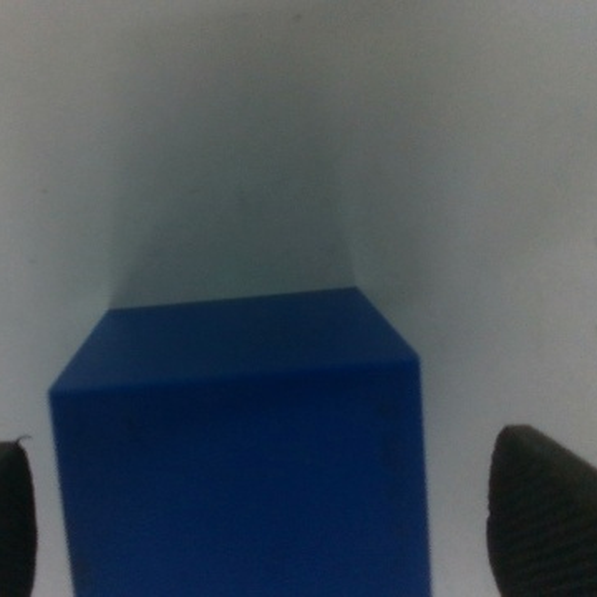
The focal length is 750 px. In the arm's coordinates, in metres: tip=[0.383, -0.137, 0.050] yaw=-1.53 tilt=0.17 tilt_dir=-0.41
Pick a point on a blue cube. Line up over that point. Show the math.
Blue cube: pixel (239, 448)
Going straight down, the gripper lands at: (259, 494)
Offset right in the image: about -0.003 m
Offset up in the image: about 0.013 m
Image right, in the arm's axes = (cos(yaw), sin(yaw)) = (cos(-1.53), sin(-1.53)) = (0.041, -0.999)
Image up, in the arm's axes = (-sin(yaw), cos(yaw)) = (0.999, 0.041)
Move = offset right * image right + offset up * image up = -0.003 * (0.041, -0.999) + 0.013 * (0.999, 0.041) = (0.013, 0.004) m
New position = tip + move = (0.383, -0.137) + (0.013, 0.004) = (0.396, -0.133) m
Distance to move = sqrt(0.013^2 + 0.004^2) = 0.014 m
Already lined up (within 0.02 m)? 0.014 < 0.02, so yes
